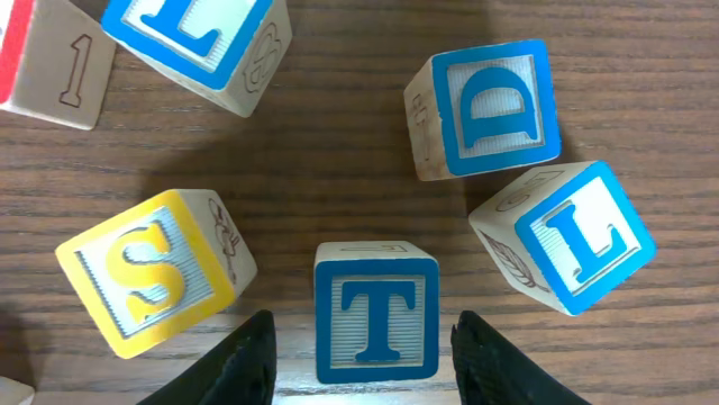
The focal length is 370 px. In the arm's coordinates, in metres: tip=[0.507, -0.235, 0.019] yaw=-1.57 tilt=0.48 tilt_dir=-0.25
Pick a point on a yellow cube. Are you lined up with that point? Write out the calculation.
Yellow cube: pixel (161, 266)
Going straight down, the gripper lands at: (358, 332)
Gap right in the picture ≈ -0.046 m
Gap up in the picture ≈ 0.019 m
Picture right, in the arm's axes = (cos(yaw), sin(yaw)) = (cos(-1.57), sin(-1.57)) = (0.001, -1.000)
Picture up, in the arm's axes = (-sin(yaw), cos(yaw)) = (1.000, 0.001)
Move = gap right × picture right + gap up × picture up = -0.046 × (0.001, -1.000) + 0.019 × (1.000, 0.001) = (0.019, 0.046) m
Target = tip + move = (0.507, -0.235) + (0.019, 0.046) = (0.526, -0.189) m
Length of the move = √(0.019² + 0.046²) = 0.050 m
Lined up (within 0.02 m)? 0.050 ≥ 0.02, so no
